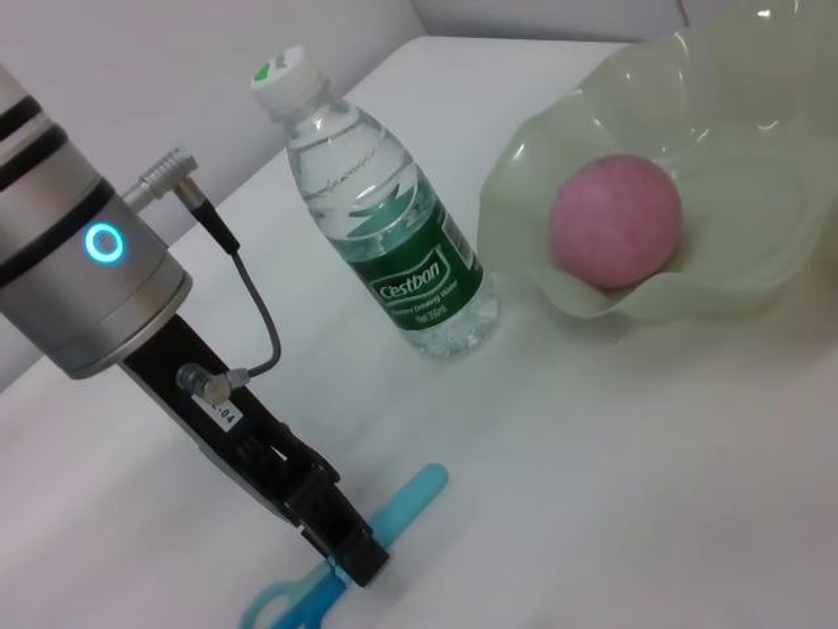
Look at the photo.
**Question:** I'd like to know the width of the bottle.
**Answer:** 2.3 in.

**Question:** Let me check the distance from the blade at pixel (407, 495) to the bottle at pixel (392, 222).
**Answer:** 5.2 in.

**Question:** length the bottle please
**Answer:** 7.0 in.

